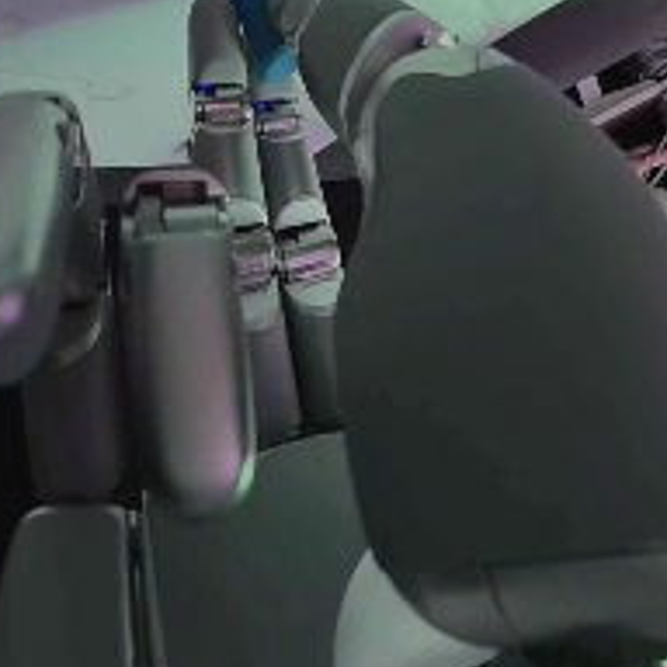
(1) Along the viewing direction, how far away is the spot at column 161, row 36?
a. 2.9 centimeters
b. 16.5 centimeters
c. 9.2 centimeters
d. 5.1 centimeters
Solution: b. 16.5 centimeters
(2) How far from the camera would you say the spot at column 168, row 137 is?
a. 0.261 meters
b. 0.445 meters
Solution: a. 0.261 meters
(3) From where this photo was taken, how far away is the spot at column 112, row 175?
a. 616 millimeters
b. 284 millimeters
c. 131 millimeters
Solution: b. 284 millimeters
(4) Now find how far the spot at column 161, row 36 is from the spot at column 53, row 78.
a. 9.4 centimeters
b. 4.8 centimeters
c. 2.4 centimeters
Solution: b. 4.8 centimeters
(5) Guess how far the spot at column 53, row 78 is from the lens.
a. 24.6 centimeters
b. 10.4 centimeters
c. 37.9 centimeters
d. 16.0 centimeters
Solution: d. 16.0 centimeters
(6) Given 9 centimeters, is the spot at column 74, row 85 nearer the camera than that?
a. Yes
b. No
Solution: b. No
